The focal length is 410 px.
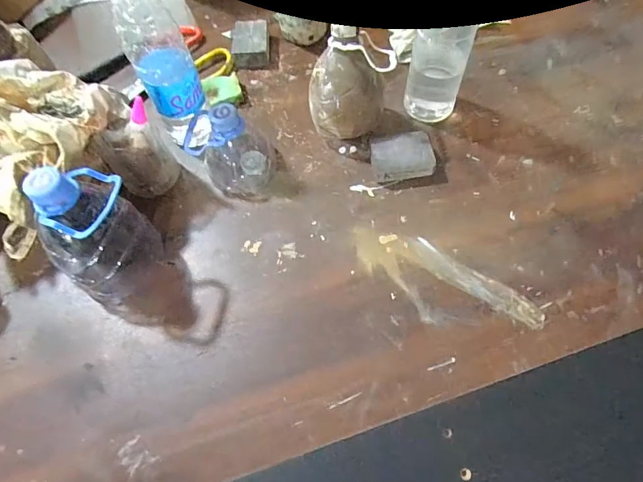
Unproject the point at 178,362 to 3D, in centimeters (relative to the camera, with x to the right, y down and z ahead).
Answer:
(-13.9, 11.8, 40.1)

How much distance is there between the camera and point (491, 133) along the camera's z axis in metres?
0.504

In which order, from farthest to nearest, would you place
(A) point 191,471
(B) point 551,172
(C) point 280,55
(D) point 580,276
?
(C) point 280,55
(B) point 551,172
(D) point 580,276
(A) point 191,471

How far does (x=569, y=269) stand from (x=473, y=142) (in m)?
0.181

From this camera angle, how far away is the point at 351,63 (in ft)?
1.418

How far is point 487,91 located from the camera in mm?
529

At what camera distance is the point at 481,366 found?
0.385 metres

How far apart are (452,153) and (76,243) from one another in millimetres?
411

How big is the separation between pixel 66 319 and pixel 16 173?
15.5 centimetres

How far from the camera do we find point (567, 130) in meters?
0.499

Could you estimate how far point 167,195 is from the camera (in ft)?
1.581

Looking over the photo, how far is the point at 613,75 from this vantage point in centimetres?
53.1

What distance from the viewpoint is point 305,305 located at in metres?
0.419

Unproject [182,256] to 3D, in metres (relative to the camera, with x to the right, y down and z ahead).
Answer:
(-0.152, 0.017, 0.454)

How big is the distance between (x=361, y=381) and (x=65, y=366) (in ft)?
0.959

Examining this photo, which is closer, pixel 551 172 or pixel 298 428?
pixel 298 428

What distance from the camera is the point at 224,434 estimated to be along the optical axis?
37.3 cm

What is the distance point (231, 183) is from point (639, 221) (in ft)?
1.472

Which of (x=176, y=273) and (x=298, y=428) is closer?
(x=298, y=428)

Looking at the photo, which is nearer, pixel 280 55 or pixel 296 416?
pixel 296 416

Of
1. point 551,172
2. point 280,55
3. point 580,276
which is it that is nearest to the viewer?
point 580,276

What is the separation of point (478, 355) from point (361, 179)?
0.227 meters

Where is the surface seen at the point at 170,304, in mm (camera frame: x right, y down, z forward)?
(-157, 66, 431)
